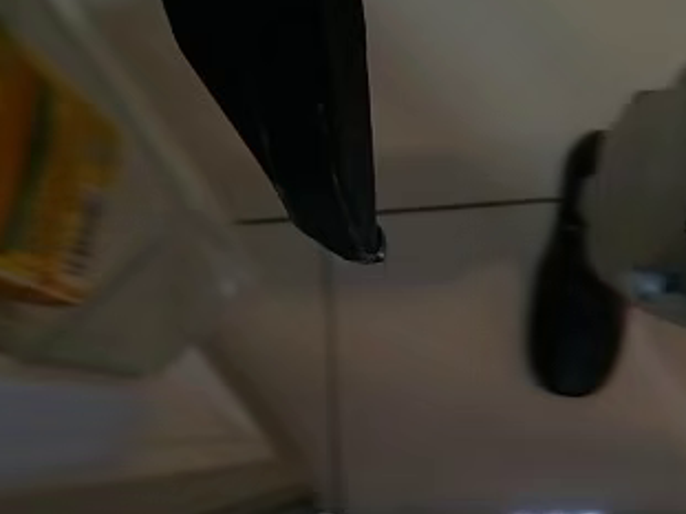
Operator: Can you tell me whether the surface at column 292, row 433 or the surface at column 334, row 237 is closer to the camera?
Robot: The surface at column 334, row 237
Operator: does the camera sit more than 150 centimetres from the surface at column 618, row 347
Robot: No
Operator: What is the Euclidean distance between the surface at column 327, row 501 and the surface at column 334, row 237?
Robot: 54.5 centimetres
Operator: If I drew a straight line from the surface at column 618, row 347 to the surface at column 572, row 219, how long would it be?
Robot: 9.9 centimetres
